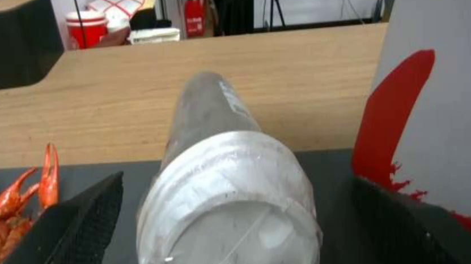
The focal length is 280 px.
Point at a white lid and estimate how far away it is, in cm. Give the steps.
Location: (228, 229)
Opposite edges: (139, 258), (316, 223)
Apparent size = √((316 − 139)² + (258 − 223)²) = 180 px
Physical size ≈ 7.7 cm
Distance = focal length × physical size ÷ apparent size = 280 × 7.7 ÷ 180 = 12.0 cm
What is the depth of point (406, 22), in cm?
14.8
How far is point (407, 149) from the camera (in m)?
0.14
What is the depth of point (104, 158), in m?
0.27
